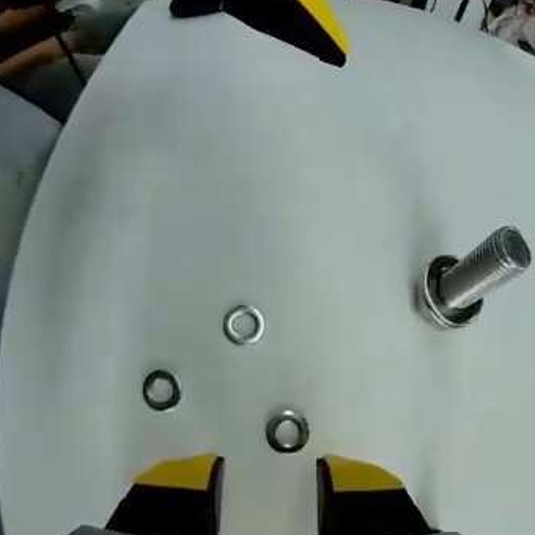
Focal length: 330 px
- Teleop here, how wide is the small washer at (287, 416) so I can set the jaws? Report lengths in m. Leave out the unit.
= 0.02
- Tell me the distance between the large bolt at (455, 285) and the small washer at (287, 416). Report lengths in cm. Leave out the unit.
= 9
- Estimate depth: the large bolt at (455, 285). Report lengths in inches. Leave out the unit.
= 5
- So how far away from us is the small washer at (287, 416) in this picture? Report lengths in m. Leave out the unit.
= 0.14
